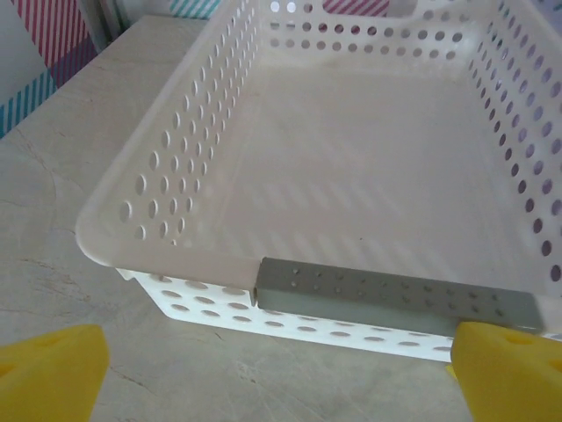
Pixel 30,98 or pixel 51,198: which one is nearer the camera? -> pixel 51,198
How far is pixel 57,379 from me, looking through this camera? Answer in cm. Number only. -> 7.5
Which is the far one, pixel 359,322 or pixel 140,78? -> pixel 140,78
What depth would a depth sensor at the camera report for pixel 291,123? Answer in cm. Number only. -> 27.7
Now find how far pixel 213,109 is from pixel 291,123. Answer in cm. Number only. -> 7.4
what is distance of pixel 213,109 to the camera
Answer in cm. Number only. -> 22.6
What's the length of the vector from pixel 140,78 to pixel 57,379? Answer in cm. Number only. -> 31.7
